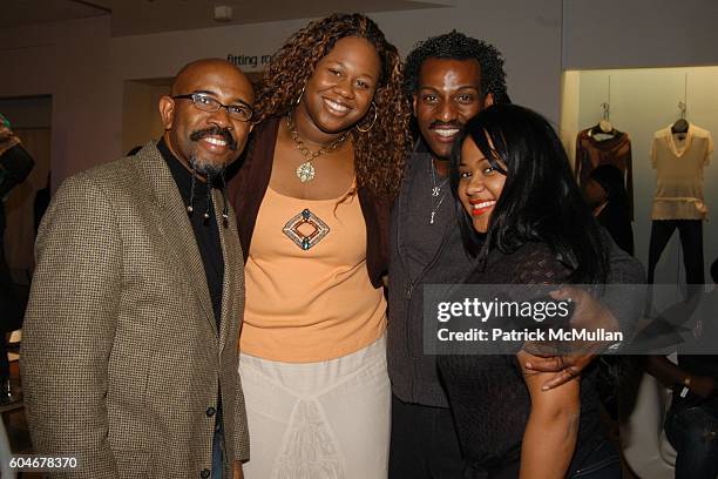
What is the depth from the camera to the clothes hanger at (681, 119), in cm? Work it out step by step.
Edge pixels: (683, 102), (674, 134)
True size across the line of sight ≈ 29.6 cm
Size in the image = √((683 - 674)² + (134 - 102)²) = 33 px
Focal length ≈ 650 px
Depth = focal length × true size / size in the image = 650 × 29.6 / 33 = 583.0 cm
